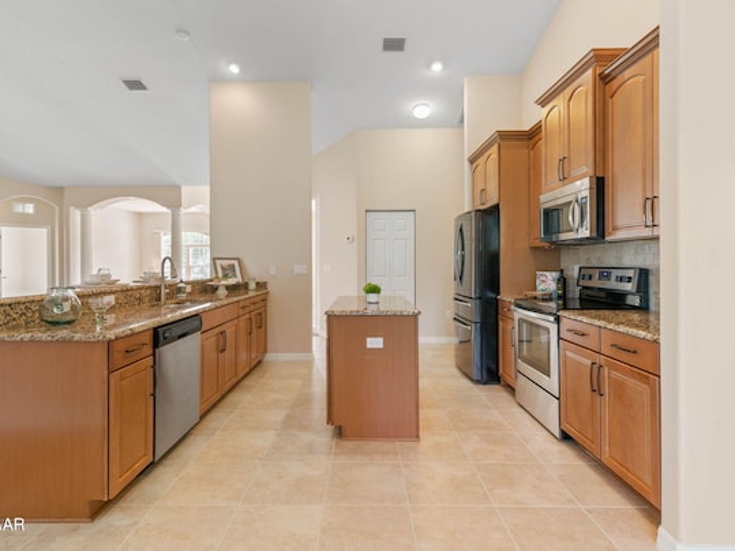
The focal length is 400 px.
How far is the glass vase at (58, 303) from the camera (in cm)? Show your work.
Edges: (40, 306), (81, 306)
Real span ≈ 21.5 cm
Span in pixels = 81 - 40 = 41 px
Distance from the camera = focal length * real span / span in pixels = 400 * 21.5 / 41 = 209.8 cm
